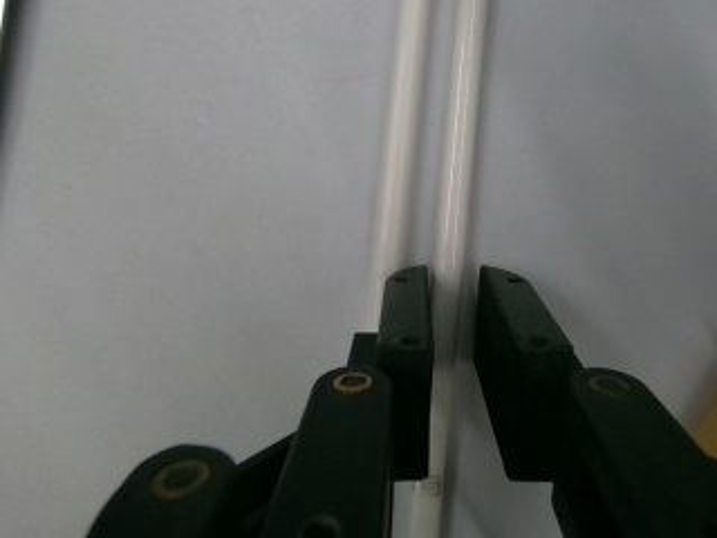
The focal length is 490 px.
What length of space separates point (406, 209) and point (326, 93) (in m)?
0.030

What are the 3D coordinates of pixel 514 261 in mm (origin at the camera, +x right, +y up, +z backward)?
(34, 2, -103)

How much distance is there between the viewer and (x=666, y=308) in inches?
3.97

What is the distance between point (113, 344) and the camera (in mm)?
116

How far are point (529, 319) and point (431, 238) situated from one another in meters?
0.029

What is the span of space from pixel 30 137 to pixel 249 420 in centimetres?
7.9

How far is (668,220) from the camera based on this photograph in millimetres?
98

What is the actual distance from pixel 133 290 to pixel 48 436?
4.2cm

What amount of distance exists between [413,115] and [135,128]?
60 millimetres

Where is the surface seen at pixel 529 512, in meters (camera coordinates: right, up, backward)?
(0.040, -0.057, -0.110)

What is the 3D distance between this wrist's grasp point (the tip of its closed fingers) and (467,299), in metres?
0.022

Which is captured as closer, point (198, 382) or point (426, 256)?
point (426, 256)

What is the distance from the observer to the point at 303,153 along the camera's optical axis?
0.346ft

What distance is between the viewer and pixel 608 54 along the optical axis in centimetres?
9.5

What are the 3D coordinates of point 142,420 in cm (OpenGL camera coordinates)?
(-5.0, -3.5, -11.8)

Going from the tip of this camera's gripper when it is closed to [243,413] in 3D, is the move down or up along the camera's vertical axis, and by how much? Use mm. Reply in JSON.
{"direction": "down", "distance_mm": 27}

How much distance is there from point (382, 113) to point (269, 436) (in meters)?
0.077

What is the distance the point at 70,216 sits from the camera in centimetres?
11.3

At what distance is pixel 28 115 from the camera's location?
0.366 ft

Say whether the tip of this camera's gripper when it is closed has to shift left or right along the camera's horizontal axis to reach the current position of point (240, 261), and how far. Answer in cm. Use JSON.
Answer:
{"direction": "left", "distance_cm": 4.5}

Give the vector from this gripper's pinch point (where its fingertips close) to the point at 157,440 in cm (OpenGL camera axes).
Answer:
(-6.6, -3.4, -0.7)

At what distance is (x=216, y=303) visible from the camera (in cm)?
11.2

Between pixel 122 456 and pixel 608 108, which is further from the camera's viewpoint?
pixel 122 456

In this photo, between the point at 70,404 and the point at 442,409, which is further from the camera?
the point at 70,404

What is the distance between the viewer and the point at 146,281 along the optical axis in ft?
0.372
